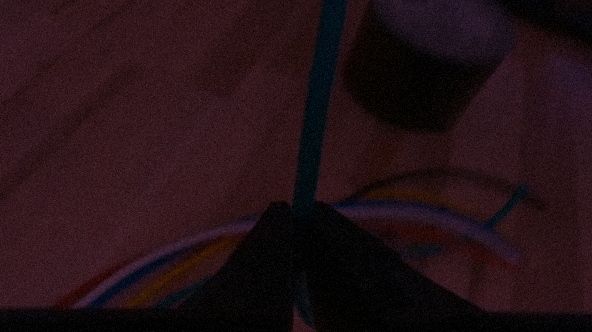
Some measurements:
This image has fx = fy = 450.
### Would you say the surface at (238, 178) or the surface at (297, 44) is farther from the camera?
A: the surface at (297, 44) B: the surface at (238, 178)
A

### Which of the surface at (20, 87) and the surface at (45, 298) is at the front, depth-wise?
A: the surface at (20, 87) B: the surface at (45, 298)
B

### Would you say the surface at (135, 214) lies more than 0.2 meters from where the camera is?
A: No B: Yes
B

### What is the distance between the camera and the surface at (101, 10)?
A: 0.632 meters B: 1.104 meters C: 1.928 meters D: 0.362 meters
D

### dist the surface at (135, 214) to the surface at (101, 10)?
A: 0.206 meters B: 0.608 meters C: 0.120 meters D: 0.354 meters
A

